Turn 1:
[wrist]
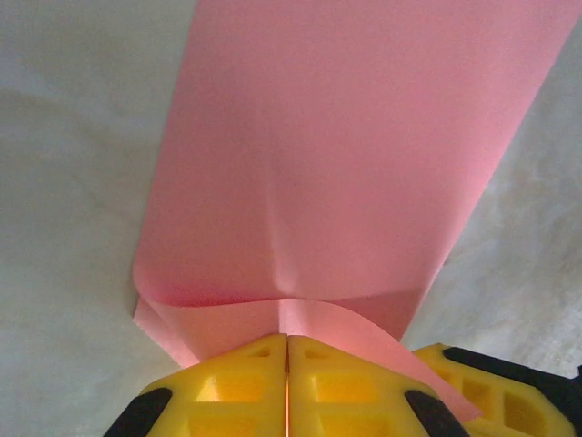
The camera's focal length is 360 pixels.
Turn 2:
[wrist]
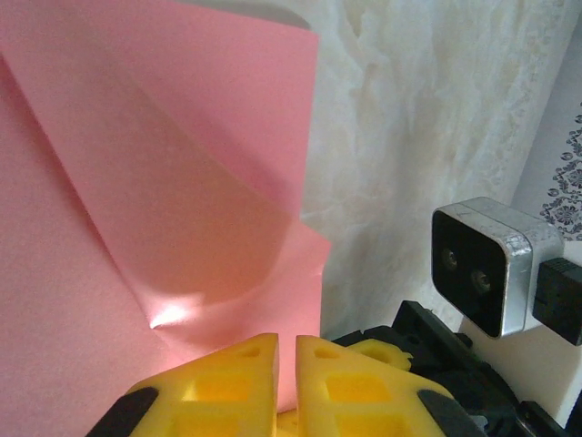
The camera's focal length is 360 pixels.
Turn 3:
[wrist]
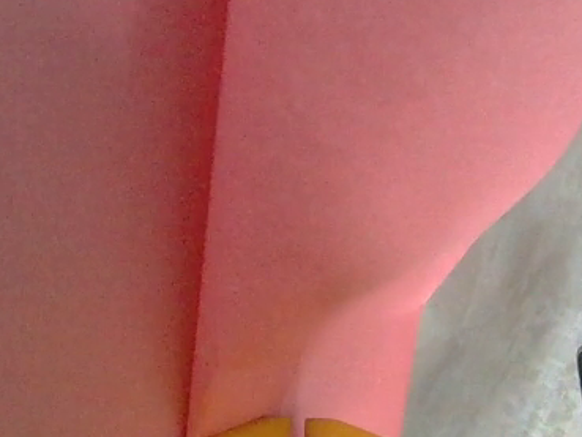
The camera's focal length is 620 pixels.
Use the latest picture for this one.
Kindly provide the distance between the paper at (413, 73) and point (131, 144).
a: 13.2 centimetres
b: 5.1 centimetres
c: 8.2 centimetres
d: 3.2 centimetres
b
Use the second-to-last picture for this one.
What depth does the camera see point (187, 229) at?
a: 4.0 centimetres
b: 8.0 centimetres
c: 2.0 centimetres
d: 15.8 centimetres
b
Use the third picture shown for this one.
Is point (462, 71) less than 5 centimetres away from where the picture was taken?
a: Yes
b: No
b
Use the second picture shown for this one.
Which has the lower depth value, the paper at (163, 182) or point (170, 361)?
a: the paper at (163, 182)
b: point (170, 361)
a
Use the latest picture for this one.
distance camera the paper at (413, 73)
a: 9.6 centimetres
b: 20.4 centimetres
a
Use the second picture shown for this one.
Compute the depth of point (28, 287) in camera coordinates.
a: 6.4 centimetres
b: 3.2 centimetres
a
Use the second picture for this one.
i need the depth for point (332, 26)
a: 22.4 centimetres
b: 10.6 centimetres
b
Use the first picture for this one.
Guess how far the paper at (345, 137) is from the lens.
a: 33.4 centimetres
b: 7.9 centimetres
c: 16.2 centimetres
b
